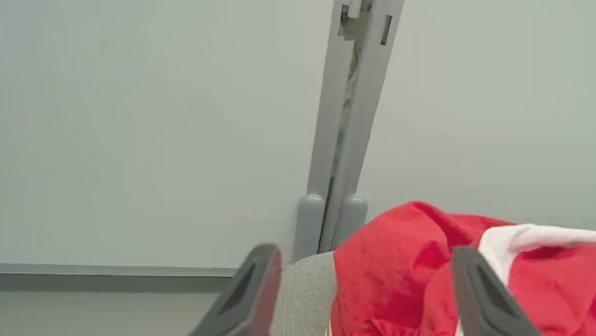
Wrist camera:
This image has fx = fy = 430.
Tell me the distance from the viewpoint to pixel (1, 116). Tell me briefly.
The z-distance from the camera to pixel (1, 116) is 23.5 inches.
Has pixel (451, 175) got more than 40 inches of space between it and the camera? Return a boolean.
False
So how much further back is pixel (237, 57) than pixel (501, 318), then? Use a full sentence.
The additional distance from the camera to pixel (237, 57), beyond pixel (501, 318), is 20.1 inches.
